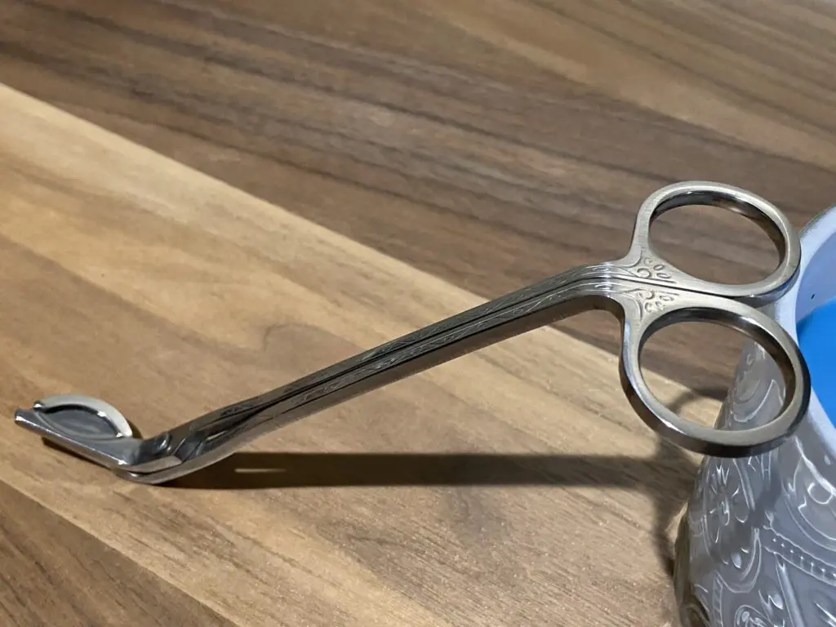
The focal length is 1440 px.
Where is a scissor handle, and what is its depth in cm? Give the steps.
Location: (716, 312)
Opposite edges: (688, 181), (733, 455)
Span in the image = √((733 − 688)² + (455 − 181)²) = 278 px
Real span ≈ 5.5 cm
Distance = focal length × real span ÷ span in the image = 1440 × 5.5 ÷ 278 = 28.5 cm
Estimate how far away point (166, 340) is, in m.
0.392
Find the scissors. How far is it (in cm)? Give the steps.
Location: (478, 327)
Opposite edges: (15, 421), (793, 281)
Span in the image = √((793 − 15)² + (421 − 281)²) = 790 px
Real span ≈ 16.6 cm
Distance = focal length × real span ÷ span in the image = 1440 × 16.6 ÷ 790 = 30.3 cm
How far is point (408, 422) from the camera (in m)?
0.382
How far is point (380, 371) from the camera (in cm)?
31.9
